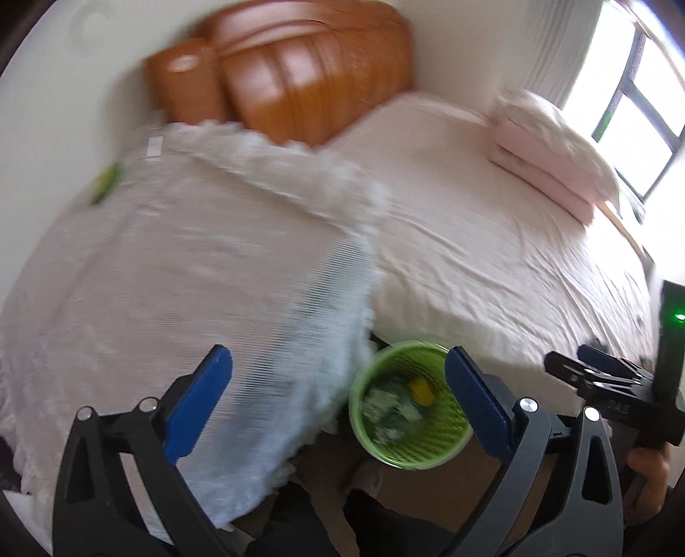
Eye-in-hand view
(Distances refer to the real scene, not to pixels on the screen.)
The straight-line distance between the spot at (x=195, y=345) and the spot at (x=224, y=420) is 7.5 cm.
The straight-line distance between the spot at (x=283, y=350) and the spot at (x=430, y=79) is 175.4 cm.
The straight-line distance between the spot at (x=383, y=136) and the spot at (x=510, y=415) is 108.6 cm.
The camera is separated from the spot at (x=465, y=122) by 111.3 cm.
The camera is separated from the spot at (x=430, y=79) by 121.6 cm.
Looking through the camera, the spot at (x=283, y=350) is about 23.3 cm away.
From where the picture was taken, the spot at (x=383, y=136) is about 94.4 cm away.
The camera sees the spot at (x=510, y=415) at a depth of 6.2 cm.
